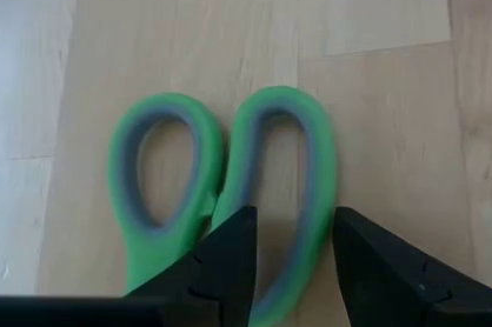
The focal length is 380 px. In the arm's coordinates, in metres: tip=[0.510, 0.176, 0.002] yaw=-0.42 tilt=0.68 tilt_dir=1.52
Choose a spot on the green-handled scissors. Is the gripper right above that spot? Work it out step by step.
Green-handled scissors: at (212, 174)
Spot straight below the gripper: (297, 226)
Error right in the picture ≈ -0.022 m
Error up in the picture ≈ 0.014 m
Picture right, in the arm's axes = (cos(yaw), sin(yaw)) = (cos(-0.42), sin(-0.42)) = (0.913, -0.408)
Picture up, in the arm's axes = (-sin(yaw), cos(yaw)) = (0.408, 0.913)
Move = error right · picture right + error up · picture up = -0.022 · (0.913, -0.408) + 0.014 · (0.408, 0.913) = (-0.014, 0.022) m
New position = tip + move = (0.510, 0.176) + (-0.014, 0.022) = (0.496, 0.198) m
Length of the move = √((-0.014)² + 0.022²) = 0.026 m
Lined up (within 0.02 m)? 0.026 ≥ 0.02, so no
